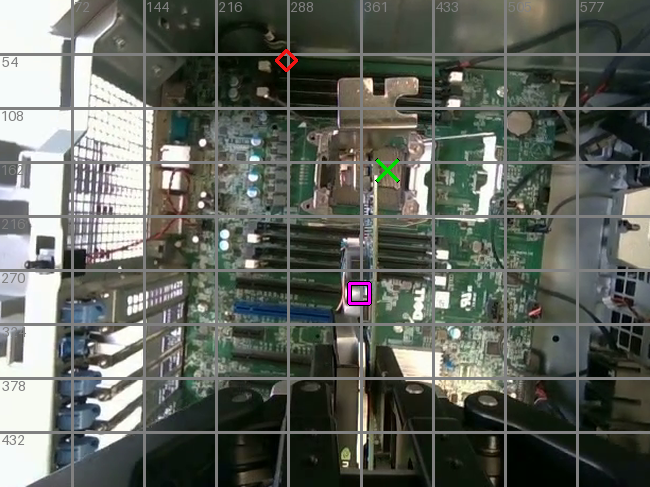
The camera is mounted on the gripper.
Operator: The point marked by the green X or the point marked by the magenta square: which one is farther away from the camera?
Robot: point marked by the green X
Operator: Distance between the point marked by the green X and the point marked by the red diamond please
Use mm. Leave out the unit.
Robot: 121
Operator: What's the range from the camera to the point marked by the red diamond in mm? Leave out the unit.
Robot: 335
